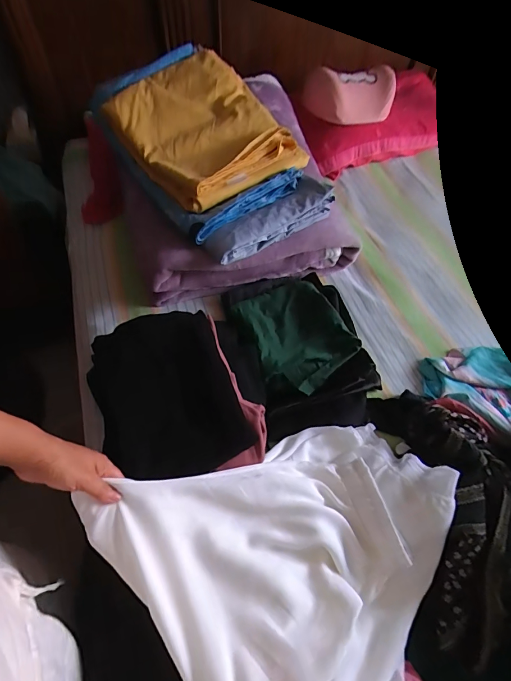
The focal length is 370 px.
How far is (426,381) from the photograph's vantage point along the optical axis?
0.776 m

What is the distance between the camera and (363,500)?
575mm

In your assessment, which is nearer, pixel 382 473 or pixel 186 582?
pixel 186 582

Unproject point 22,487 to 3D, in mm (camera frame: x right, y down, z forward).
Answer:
(-551, 348, 880)

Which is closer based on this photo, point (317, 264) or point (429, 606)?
point (429, 606)

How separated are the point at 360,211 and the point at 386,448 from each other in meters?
0.753

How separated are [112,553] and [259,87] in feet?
3.633

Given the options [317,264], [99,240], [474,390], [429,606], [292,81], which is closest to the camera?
[429,606]

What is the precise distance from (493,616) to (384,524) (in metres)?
0.168

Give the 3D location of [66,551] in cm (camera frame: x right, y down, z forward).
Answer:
(-44.2, 49.3, 87.2)

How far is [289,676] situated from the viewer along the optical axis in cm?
44.5

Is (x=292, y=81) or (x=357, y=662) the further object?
(x=292, y=81)

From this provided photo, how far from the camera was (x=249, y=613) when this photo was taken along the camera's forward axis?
1.559 feet

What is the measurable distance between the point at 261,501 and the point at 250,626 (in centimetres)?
14.5

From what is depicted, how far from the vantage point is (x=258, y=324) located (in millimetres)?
784

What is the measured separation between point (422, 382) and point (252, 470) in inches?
16.71

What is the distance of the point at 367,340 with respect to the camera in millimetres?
830

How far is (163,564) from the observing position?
0.478 metres

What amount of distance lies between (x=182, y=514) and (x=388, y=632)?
33.1 cm

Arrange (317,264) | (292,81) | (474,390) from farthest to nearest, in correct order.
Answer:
(292,81) > (317,264) > (474,390)

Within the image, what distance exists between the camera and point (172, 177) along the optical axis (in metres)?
0.794

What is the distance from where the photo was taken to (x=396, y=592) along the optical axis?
543 mm

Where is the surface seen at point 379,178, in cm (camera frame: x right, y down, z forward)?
(40.4, -52.7, 121.0)
